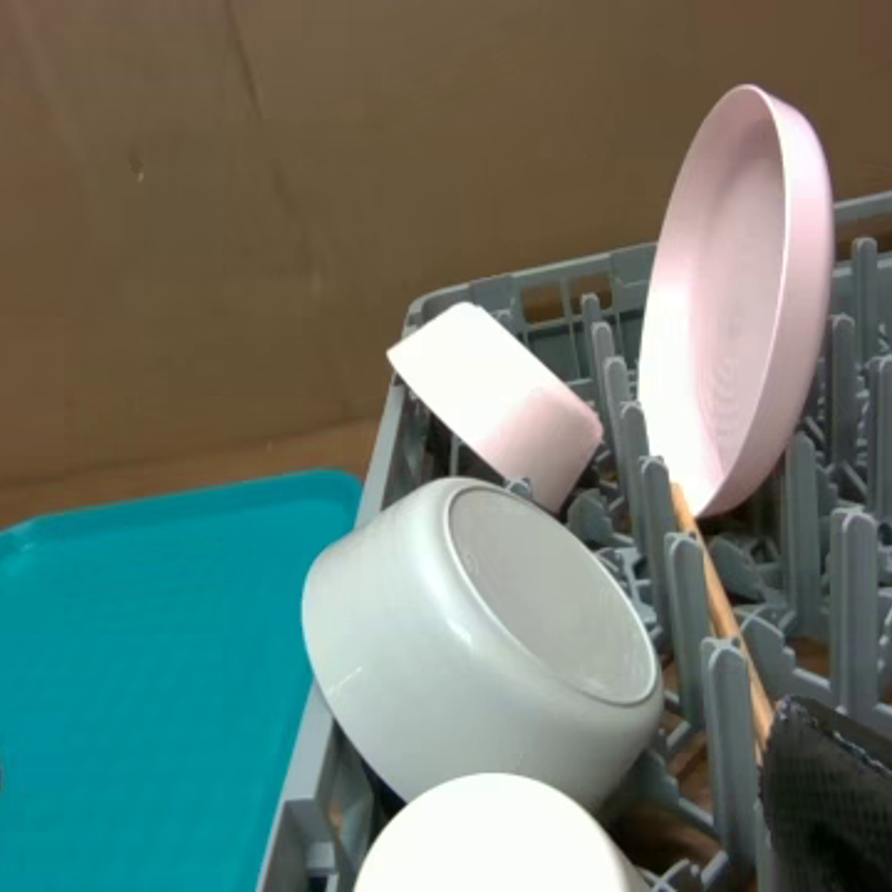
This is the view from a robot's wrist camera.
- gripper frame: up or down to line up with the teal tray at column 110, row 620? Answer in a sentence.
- The gripper should go down.
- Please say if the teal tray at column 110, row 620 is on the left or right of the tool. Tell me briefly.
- Confirmed: left.
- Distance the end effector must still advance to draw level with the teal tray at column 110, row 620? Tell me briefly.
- 0.320 m more.
